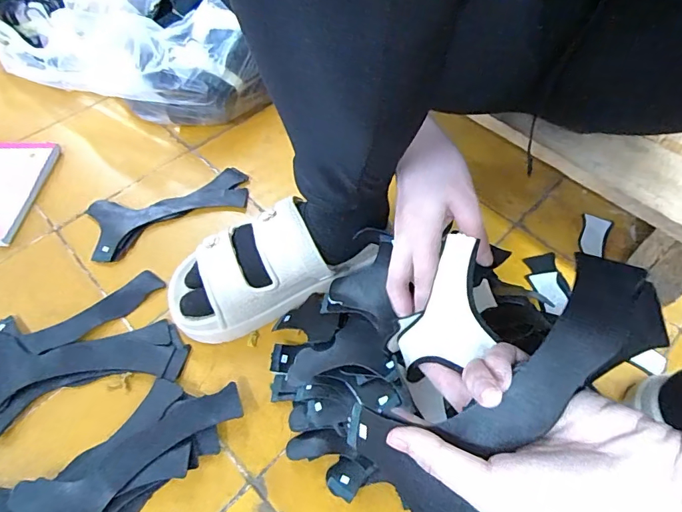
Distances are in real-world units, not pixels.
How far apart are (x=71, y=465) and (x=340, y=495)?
24.0cm

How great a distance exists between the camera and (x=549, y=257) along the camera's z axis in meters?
0.503

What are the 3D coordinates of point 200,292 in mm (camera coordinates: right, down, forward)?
(-135, 35, 433)

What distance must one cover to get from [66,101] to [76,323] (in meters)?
0.414

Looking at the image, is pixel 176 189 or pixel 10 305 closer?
pixel 10 305

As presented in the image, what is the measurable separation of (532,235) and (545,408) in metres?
0.348

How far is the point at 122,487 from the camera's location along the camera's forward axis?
1.235 ft

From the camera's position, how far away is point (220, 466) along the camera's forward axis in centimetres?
39.6

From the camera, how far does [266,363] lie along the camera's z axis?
44.9 centimetres

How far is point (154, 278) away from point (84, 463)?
0.644 feet

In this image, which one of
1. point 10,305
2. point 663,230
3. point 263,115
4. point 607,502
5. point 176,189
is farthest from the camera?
point 263,115

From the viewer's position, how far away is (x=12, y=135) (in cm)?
71.3

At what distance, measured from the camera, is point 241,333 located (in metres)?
0.462

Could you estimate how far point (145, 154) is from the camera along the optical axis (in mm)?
641

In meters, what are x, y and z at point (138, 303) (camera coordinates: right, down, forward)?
(-0.223, 0.052, 0.495)

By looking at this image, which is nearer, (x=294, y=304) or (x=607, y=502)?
(x=607, y=502)

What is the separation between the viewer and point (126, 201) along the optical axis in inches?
22.88

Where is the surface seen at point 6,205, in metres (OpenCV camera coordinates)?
(-0.414, -0.062, 0.560)

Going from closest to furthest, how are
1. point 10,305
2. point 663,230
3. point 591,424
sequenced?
point 591,424, point 663,230, point 10,305

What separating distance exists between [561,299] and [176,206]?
1.532ft

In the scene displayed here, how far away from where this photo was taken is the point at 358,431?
0.261 metres

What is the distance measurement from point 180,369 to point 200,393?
31 millimetres

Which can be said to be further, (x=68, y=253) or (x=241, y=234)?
(x=68, y=253)
